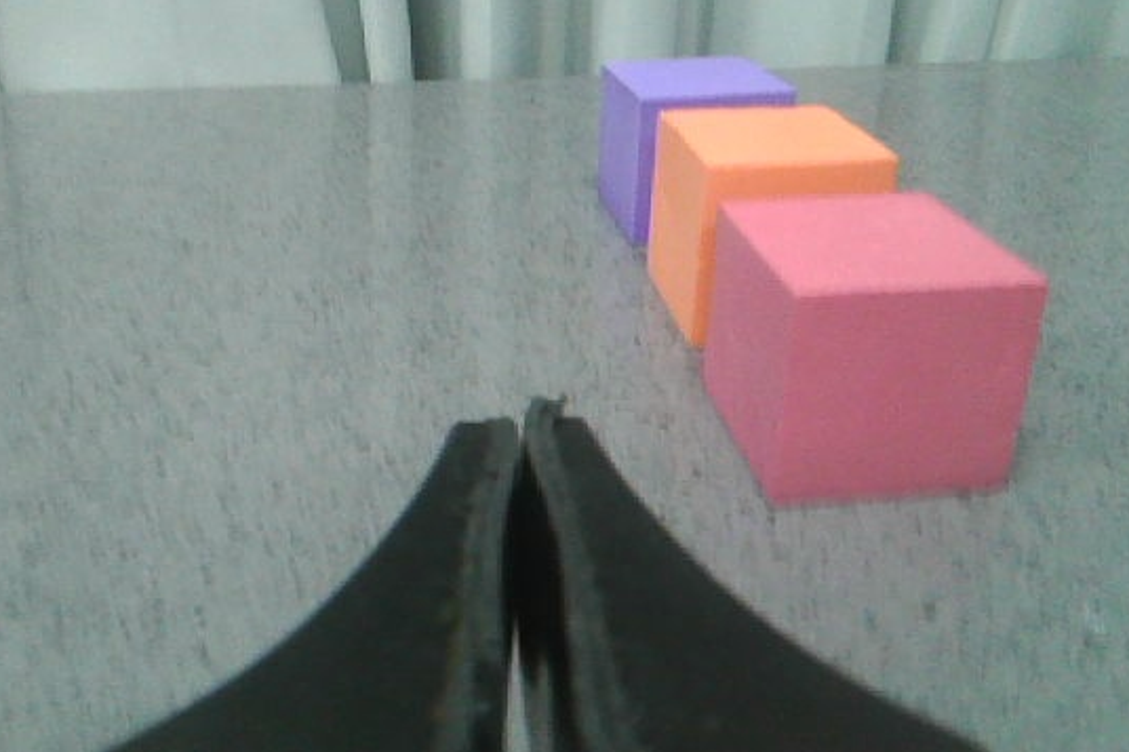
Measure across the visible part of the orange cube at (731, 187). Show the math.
Actual span ≈ 7.8 cm
Edges: (647, 256), (828, 109)
Apparent span = √((828 − 647)² + (256 − 109)²) = 233 px
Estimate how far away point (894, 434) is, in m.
0.245
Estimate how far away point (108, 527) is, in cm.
24.3
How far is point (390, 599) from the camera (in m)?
0.078
